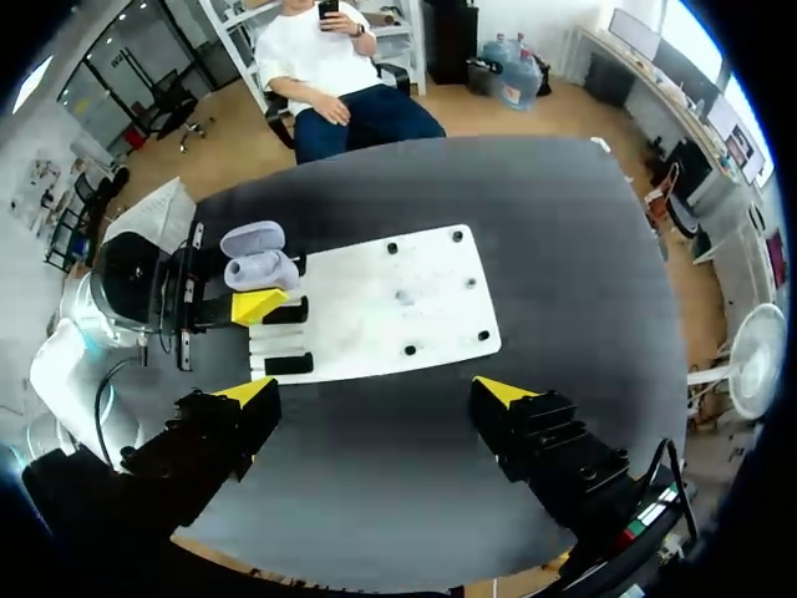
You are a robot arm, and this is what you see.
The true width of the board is 21.8 centimetres.
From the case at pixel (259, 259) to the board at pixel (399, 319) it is 17.1 centimetres.
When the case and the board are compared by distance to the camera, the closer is the case.
